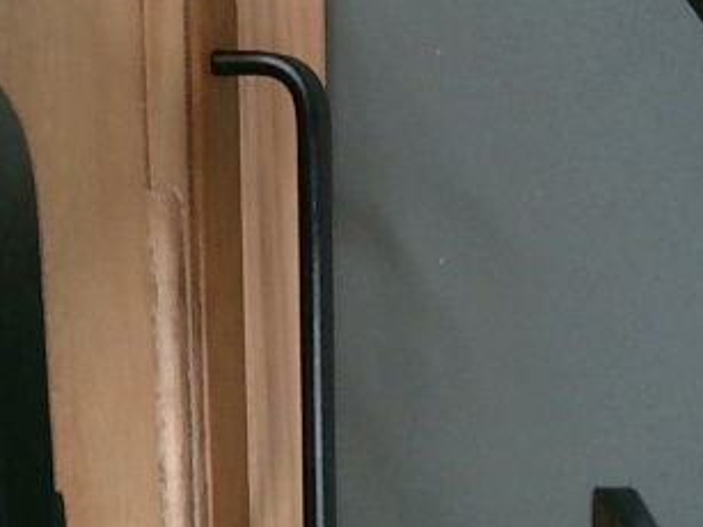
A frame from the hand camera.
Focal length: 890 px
What's the distance between the thin black bar handle located at (1, 340) and point (35, 218)?
17 mm.
What's the distance between point (271, 319) and point (502, 374)?
[A] 72 mm
[B] 229 mm
[C] 407 mm
[D] 128 mm
D
What's the distance between point (486, 21) and point (468, 429)?
[A] 87 mm
[B] 353 mm
[C] 711 mm
[D] 176 mm
D
